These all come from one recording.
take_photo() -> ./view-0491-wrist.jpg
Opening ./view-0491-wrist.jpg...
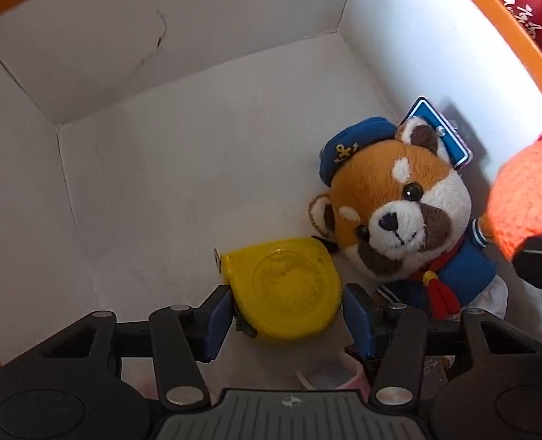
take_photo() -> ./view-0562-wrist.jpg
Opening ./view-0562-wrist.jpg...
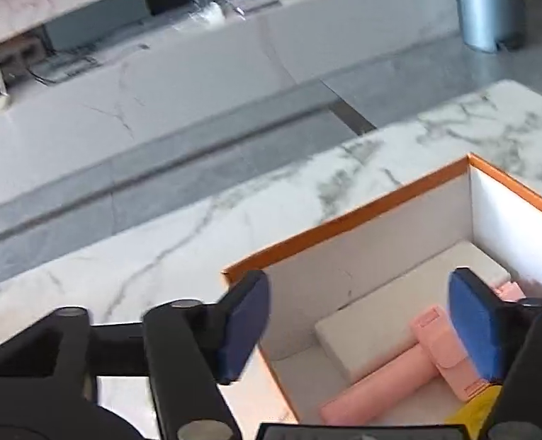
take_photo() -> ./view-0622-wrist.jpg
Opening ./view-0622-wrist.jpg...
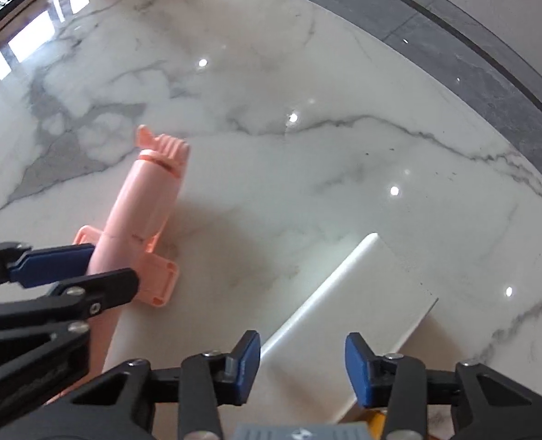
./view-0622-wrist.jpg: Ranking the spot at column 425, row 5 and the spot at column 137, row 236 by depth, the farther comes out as the spot at column 425, row 5.
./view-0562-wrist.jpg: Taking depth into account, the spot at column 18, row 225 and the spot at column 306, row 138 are 38.2 inches apart.
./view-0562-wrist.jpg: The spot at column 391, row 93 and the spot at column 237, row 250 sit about 47.4 inches from each other.
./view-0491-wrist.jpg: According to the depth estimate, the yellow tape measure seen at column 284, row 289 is 5.6 inches from the camera.
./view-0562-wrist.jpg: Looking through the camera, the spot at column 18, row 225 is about 62.4 inches away.
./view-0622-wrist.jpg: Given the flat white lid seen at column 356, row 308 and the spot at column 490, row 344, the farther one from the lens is the spot at column 490, row 344.
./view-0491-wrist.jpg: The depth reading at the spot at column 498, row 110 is 5.2 inches.
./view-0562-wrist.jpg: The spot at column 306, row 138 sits 59.9 inches from the camera.
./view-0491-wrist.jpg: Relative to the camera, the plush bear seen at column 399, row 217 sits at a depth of 5.3 inches.
